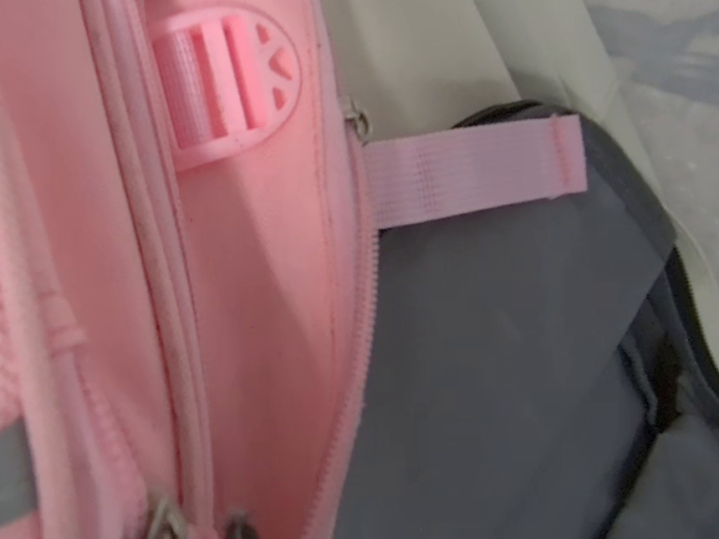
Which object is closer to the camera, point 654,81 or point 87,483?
point 87,483

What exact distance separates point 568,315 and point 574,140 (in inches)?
2.52

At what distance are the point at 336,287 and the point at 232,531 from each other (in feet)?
0.18

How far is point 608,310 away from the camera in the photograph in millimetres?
270

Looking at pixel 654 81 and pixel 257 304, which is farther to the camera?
pixel 654 81

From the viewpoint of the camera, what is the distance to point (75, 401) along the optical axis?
0.07m

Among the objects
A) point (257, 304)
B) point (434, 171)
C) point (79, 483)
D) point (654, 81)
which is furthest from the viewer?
point (654, 81)

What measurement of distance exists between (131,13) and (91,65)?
0.01m

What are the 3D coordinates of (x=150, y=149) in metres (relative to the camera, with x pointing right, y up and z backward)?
(-0.039, 0.021, -0.098)

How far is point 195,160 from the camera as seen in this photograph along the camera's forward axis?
0.12 metres

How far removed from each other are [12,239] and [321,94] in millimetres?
81

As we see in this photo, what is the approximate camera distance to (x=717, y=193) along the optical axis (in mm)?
303

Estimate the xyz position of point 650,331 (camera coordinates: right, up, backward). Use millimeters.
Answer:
(124, -24, -306)

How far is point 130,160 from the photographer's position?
96 mm

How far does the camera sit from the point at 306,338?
0.417ft

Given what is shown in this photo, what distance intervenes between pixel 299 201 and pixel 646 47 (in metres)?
0.21

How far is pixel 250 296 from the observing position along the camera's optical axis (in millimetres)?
126

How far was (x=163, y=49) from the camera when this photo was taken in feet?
0.37

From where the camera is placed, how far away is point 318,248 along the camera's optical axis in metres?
0.13

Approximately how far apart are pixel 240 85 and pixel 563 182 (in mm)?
155

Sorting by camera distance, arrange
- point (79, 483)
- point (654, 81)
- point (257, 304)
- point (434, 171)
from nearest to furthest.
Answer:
point (79, 483)
point (257, 304)
point (434, 171)
point (654, 81)

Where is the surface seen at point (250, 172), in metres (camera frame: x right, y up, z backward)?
(-0.025, 0.020, -0.125)
